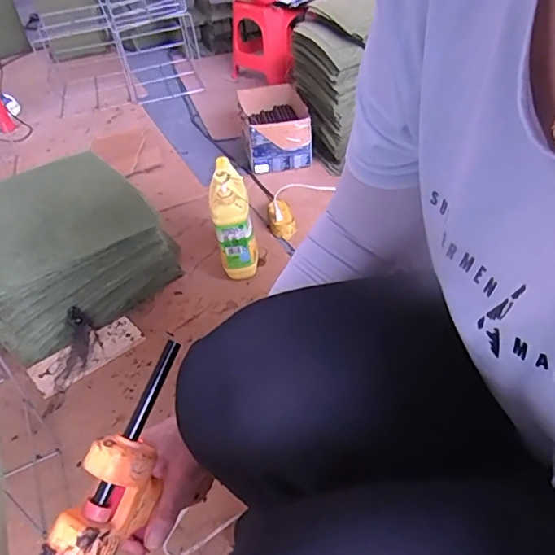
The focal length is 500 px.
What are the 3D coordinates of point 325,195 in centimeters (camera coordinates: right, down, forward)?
(12.1, -20.4, 125.7)

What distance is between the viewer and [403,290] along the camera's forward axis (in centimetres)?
39.0

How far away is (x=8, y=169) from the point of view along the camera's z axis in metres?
1.556

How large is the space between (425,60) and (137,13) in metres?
2.110

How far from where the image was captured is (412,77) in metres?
0.309

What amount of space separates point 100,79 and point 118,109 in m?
0.332

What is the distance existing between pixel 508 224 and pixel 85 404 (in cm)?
76.5

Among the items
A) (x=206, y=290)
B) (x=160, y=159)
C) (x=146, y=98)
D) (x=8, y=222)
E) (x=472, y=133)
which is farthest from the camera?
(x=146, y=98)

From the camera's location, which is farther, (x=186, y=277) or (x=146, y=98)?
(x=146, y=98)

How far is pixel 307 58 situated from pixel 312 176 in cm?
29.9

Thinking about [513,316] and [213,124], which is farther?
[213,124]

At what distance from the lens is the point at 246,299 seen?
40.04 inches

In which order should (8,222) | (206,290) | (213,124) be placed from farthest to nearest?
(213,124) > (206,290) > (8,222)

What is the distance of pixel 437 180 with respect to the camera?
0.330 metres

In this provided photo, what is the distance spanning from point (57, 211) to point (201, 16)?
163.6cm

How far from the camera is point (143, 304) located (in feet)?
3.343

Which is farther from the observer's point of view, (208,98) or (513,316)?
(208,98)

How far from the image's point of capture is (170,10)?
2.001m

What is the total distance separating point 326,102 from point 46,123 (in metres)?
1.103

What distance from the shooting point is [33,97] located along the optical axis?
1916mm

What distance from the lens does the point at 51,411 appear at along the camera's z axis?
828 mm

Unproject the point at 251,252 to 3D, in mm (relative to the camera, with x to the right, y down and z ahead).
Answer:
(-53, -50, 1014)

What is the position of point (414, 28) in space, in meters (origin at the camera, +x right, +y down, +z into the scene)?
(0.080, -0.145, 0.294)
